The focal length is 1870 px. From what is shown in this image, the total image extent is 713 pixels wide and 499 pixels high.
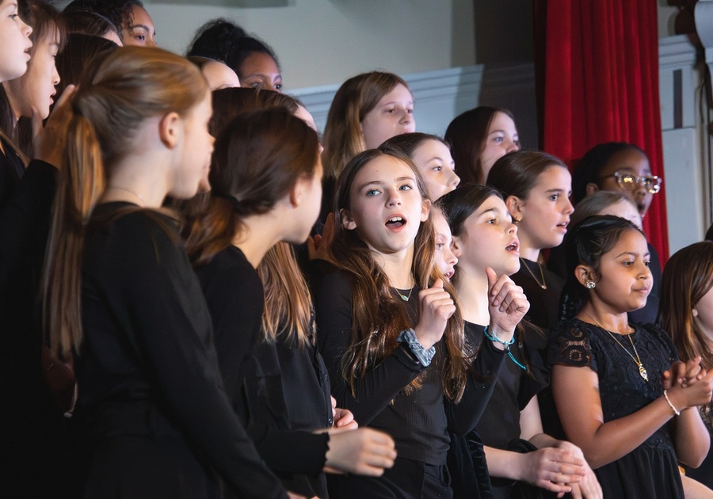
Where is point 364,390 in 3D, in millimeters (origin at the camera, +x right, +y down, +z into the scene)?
(18, 307, 4082)

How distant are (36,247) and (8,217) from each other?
0.08 m

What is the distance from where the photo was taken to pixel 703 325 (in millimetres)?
6191

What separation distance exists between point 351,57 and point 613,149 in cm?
222

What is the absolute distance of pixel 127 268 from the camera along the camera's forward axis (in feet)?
9.05

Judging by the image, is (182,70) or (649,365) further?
(649,365)

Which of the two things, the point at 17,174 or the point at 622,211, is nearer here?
the point at 17,174

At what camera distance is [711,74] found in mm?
8781

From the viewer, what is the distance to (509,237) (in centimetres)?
534

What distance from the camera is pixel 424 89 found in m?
9.61

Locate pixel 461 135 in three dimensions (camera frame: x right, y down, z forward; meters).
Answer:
(0.42, -0.46, 7.48)

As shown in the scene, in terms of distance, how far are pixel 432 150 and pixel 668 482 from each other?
129 centimetres

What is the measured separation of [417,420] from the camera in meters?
4.37

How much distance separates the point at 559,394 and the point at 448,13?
4.67 metres

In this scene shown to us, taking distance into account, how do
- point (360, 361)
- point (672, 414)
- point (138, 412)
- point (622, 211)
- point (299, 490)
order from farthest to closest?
1. point (622, 211)
2. point (672, 414)
3. point (360, 361)
4. point (299, 490)
5. point (138, 412)

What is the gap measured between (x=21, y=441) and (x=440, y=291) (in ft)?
3.64

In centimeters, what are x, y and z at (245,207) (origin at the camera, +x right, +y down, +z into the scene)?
(-20, -8, 333)

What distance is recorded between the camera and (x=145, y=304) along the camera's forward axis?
8.98 ft

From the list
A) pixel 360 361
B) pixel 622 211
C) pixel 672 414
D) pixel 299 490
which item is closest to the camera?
pixel 299 490

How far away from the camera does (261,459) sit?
287 cm

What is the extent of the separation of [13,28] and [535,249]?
3062 millimetres

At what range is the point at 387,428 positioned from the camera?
431 centimetres

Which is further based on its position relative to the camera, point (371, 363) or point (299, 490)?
point (371, 363)
